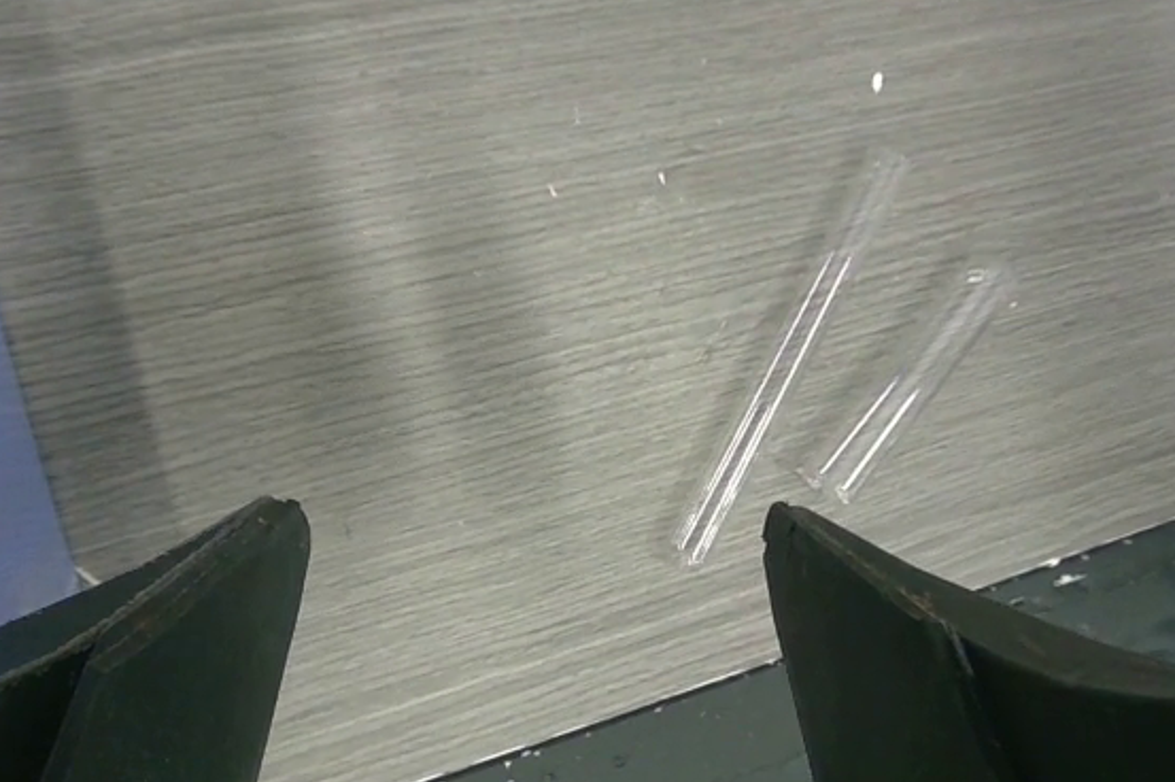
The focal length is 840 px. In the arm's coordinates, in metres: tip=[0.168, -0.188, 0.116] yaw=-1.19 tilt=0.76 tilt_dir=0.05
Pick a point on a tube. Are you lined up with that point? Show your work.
Tube: at (874, 194)
Spot straight below the gripper: (434, 430)
Error right in the image: about 0.145 m
Error up in the image: about 0.072 m
Image right, in the arm's axes = (cos(yaw), sin(yaw)) = (cos(-1.19), sin(-1.19)) = (0.372, -0.928)
Image up, in the arm's axes = (-sin(yaw), cos(yaw)) = (0.928, 0.372)
Move = error right * image right + error up * image up = 0.145 * (0.372, -0.928) + 0.072 * (0.928, 0.372) = (0.121, -0.108) m
Goal = tip + move = (0.168, -0.188) + (0.121, -0.108) = (0.289, -0.296) m
Length of the move = sqrt(0.121^2 + (-0.108)^2) = 0.162 m
Lined up (within 0.02 m)? 0.162 >= 0.02, so no
